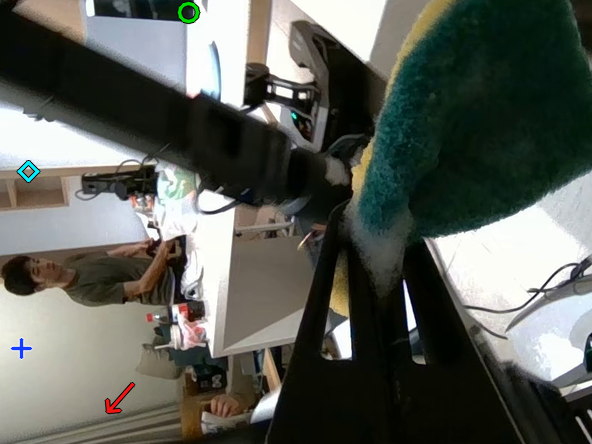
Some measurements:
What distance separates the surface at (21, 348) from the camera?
Looking through the camera, the surface at (21, 348) is about 3.66 meters away.

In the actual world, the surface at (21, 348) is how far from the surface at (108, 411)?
Measured point to point, the surface at (21, 348) and the surface at (108, 411) are 1.02 meters apart.

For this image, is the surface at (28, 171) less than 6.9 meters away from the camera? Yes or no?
Yes

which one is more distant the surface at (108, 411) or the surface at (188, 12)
Of the two, the surface at (108, 411) and the surface at (188, 12), the farther is the surface at (108, 411).

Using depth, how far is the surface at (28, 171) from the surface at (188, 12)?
distance from the surface at (28, 171) to the surface at (188, 12) is roughly 2.36 meters

